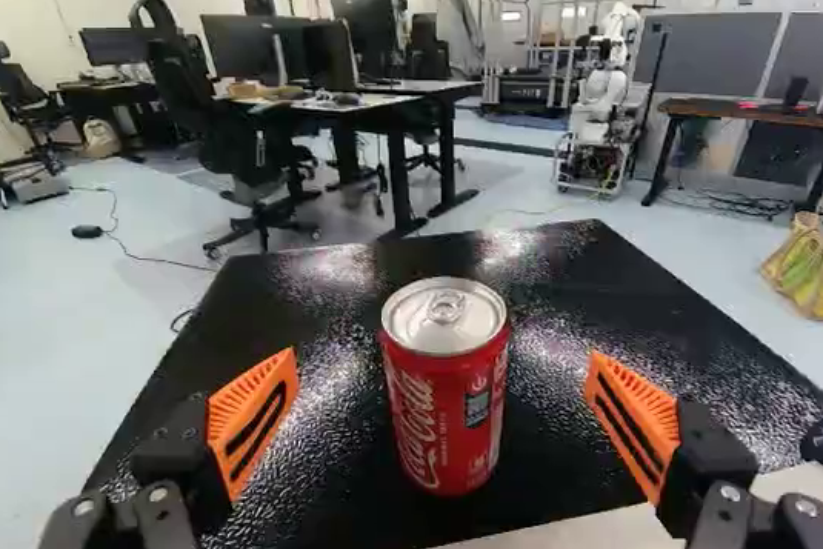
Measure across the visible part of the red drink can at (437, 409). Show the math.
True span ≈ 11.4 cm
Edge pixels: (430, 493), (450, 277)
Span in the image = sqrt((450 - 430)^2 + (493 - 277)^2) = 217 px
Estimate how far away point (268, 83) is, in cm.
229.3
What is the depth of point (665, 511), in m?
0.119
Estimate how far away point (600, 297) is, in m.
0.346
